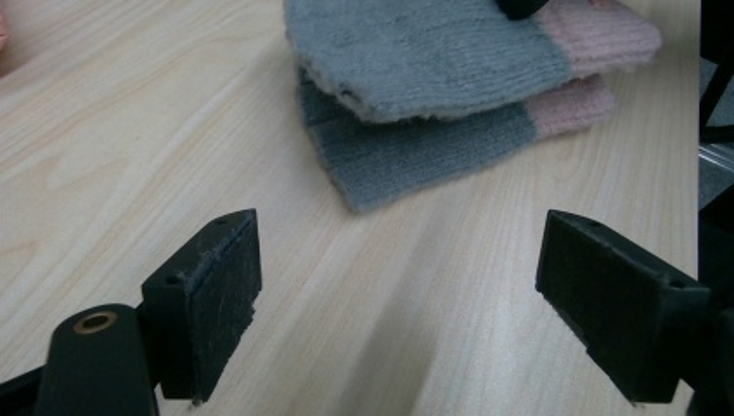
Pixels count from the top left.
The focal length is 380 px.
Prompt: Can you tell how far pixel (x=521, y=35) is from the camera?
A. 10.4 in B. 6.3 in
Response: B

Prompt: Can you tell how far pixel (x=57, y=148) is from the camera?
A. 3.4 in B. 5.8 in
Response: B

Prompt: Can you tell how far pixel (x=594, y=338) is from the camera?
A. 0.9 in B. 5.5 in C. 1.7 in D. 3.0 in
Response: D

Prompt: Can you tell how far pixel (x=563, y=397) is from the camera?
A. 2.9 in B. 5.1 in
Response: B

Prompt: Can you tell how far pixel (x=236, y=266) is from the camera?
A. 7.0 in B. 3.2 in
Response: B

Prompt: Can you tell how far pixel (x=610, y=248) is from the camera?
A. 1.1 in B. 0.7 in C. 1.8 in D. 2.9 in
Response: D

